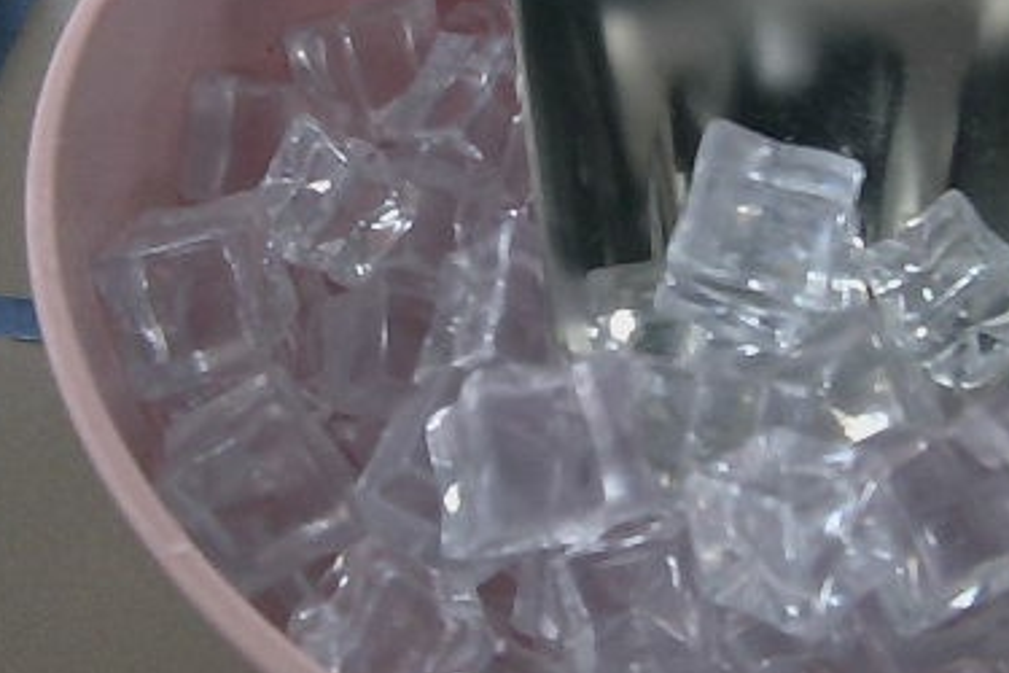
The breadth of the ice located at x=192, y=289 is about 2.7cm.
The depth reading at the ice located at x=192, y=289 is 18.8cm.
